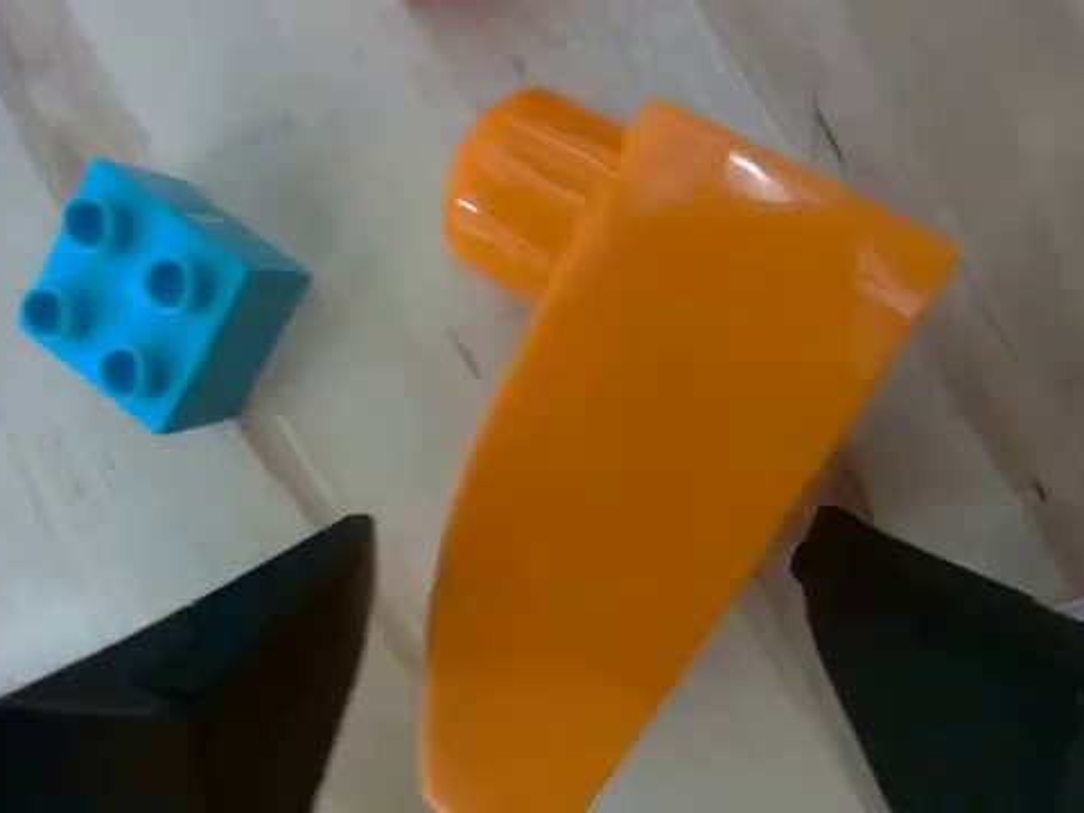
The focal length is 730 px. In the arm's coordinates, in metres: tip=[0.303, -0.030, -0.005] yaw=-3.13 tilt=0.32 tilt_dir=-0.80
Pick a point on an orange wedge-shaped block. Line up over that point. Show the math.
Orange wedge-shaped block: pixel (730, 283)
Where the gripper would land: (586, 541)
Gap right in the image: about 0.018 m
Gap up in the image: about 0.037 m
Image right, in the arm's axes = (cos(yaw), sin(yaw)) = (cos(-3.13), sin(-3.13)) = (-1.000, -0.012)
Image up, in the arm's axes = (-sin(yaw), cos(yaw)) = (0.012, -1.000)
Move = gap right * image right + gap up * image up = 0.018 * (-1.000, -0.012) + 0.037 * (0.012, -1.000) = (-0.018, -0.037) m
New position = tip + move = (0.303, -0.030) + (-0.018, -0.037) = (0.285, -0.067) m
Distance to move = sqrt((-0.018)^2 + (-0.037)^2) = 0.041 m
Lined up to begin with (within 0.02 m)? 0.041 >= 0.02, so no
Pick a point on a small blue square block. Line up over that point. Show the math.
Small blue square block: pixel (159, 306)
Where the gripper would land: (586, 541)
Gap right in the image: about -0.063 m
Gap up in the image: about 0.036 m
Image right, in the arm's axes = (cos(yaw), sin(yaw)) = (cos(-3.13), sin(-3.13)) = (-1.000, -0.012)
Image up, in the arm's axes = (-sin(yaw), cos(yaw)) = (0.012, -1.000)
Move = gap right * image right + gap up * image up = -0.063 * (-1.000, -0.012) + 0.036 * (0.012, -1.000) = (0.063, -0.035) m
New position = tip + move = (0.303, -0.030) + (0.063, -0.035) = (0.366, -0.065) m
Distance to move = sqrt(0.063^2 + (-0.035)^2) = 0.072 m
Lined up to begin with (within 0.02 m)? 0.072 >= 0.02, so no
